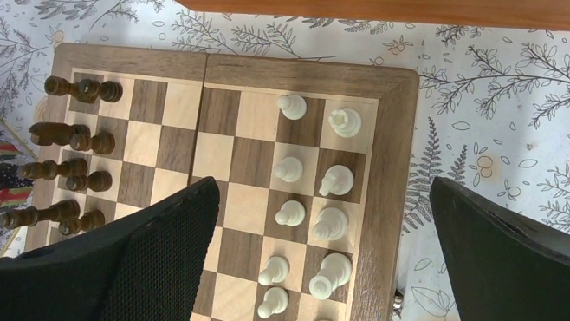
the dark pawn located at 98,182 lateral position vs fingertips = left: 0.166 m
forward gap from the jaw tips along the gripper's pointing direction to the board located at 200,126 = 0.091 m
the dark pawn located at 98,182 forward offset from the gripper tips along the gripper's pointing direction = 0.068 m
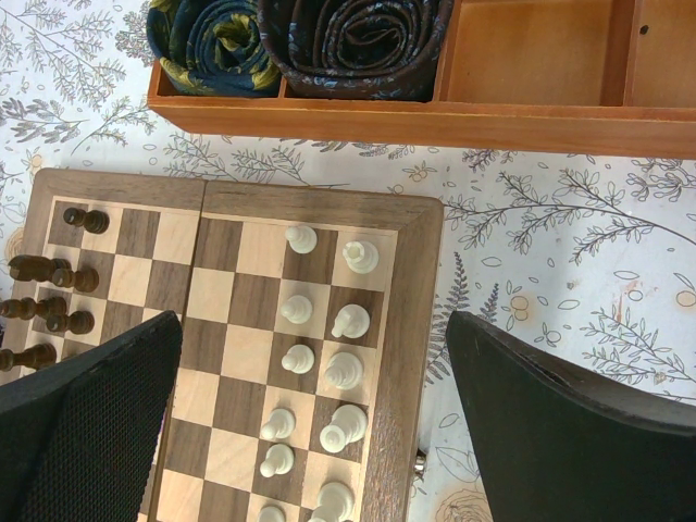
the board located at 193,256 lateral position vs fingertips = left: 0.076 m
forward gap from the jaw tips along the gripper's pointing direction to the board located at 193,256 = 0.108 m
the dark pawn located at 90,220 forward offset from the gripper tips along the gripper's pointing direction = 0.138 m
